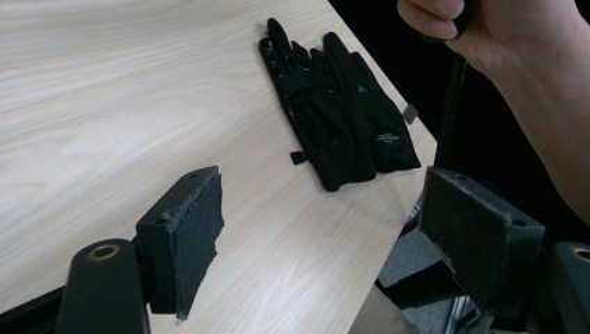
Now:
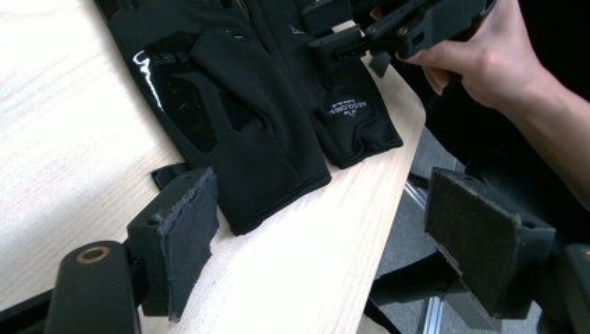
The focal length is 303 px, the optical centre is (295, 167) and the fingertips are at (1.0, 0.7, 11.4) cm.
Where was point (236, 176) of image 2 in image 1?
[330, 161]
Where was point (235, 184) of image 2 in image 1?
[329, 165]
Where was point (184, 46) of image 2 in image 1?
[306, 94]
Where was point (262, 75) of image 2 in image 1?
[342, 113]
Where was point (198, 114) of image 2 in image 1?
[312, 129]
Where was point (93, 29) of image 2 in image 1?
[267, 83]
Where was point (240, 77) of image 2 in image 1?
[331, 113]
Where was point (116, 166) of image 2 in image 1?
[275, 147]
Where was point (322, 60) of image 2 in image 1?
[374, 108]
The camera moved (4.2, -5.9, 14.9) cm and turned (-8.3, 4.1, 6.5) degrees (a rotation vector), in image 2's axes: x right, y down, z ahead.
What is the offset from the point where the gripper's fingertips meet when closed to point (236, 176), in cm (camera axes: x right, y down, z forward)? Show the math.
In image 1: (330, 161)
Lens distortion: small
Without the rotation = (330, 161) rotated by (8.3, -4.1, -6.5) degrees = (305, 114)
Disparity in x = 305 - 236 = 69 px
Pixels from centre = 305 - 295 = 10 px
Depth = (focal length * move right - pixels from centre * move ahead) / disparity = (303 * 4.2 - 10 * 14.9) / 69 = (1272.6 - 149) / 69 = 1123.6 / 69 = 16.3 cm
Right of the camera = (x - centre x) * depth / focal length = (236 - 295) * 16.3 / 303 = -3.2 cm
Down from the camera = (y - centre y) * depth / focal length = (176 - 167) * 16.3 / 303 = 0.5 cm
Offset = (right, down, depth) - fingertips = (-3.2, 0.5, 16.3) - (1.0, 0.7, 11.4) = (-4.2, -0.2, 4.9) cm
Would closing now pinch that exact spot? no
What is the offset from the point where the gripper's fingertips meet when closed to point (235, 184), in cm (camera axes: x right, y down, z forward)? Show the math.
In image 1: (329, 165)
Lens distortion: small
Without the rotation = (329, 165) rotated by (8.3, -4.1, -6.5) degrees = (305, 118)
Disparity in x = 305 - 235 = 70 px
Pixels from centre = 305 - 295 = 10 px
Depth = (focal length * move right - pixels from centre * move ahead) / disparity = (303 * 4.2 - 10 * 14.9) / 70 = (1272.6 - 149) / 70 = 1123.6 / 70 = 16.1 cm
Right of the camera = (x - centre x) * depth / focal length = (235 - 295) * 16.1 / 303 = -3.2 cm
Down from the camera = (y - centre y) * depth / focal length = (184 - 167) * 16.1 / 303 = 0.9 cm
Offset = (right, down, depth) - fingertips = (-3.2, 0.9, 16.1) - (1.0, 0.7, 11.4) = (-4.2, 0.2, 4.7) cm
Would closing now pinch that exact spot? no
